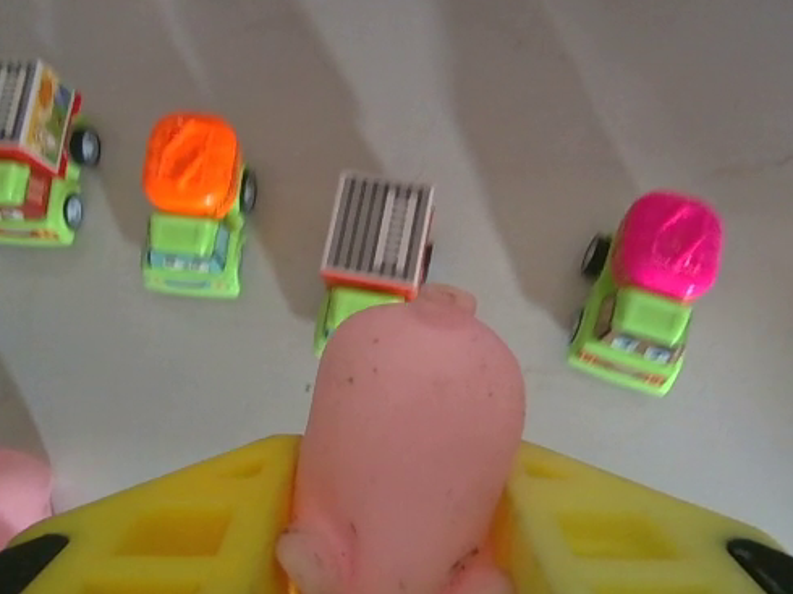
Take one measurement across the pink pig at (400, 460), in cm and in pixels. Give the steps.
Physical size ≈ 2.6 cm
Edges: (300, 453), (510, 468)
Apparent size = √((510 − 300)² + (468 − 453)²) = 211 px
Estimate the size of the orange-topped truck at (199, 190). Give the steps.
Physical size ≈ 5.5 cm
Edges: (199, 114), (199, 295)
Apparent size = 295 − 114 = 181 px
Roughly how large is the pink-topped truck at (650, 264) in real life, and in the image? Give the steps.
Physical size ≈ 5.6 cm
Edges: (606, 380), (677, 194)
Apparent size = √((677 − 606)² + (380 − 194)²) = 199 px
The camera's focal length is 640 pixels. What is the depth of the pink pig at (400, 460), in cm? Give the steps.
Distance from the camera = focal length × physical size ÷ apparent size = 640 × 2.6 ÷ 211 = 7.9 cm
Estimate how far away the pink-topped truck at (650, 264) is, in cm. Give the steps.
Distance from the camera = focal length × physical size ÷ apparent size = 640 × 5.6 ÷ 199 = 18.0 cm
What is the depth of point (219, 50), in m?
0.227
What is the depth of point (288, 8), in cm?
23.1
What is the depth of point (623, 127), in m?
0.212
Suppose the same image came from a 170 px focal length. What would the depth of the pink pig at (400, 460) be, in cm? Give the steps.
Distance from the camera = focal length × physical size ÷ apparent size = 170 × 2.6 ÷ 211 = 2.1 cm
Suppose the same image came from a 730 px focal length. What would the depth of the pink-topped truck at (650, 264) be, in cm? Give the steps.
Distance from the camera = focal length × physical size ÷ apparent size = 730 × 5.6 ÷ 199 = 20.5 cm
